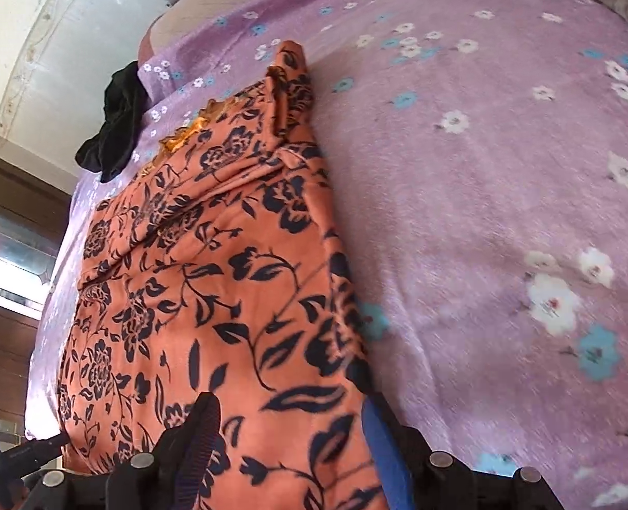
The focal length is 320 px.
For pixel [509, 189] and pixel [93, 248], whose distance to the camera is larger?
pixel [93, 248]
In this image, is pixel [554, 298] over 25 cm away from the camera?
No
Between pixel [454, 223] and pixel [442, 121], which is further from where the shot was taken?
pixel [442, 121]
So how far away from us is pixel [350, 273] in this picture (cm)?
16.6
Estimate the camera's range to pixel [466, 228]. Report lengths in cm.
15.3
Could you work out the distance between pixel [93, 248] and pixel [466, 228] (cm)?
50.4
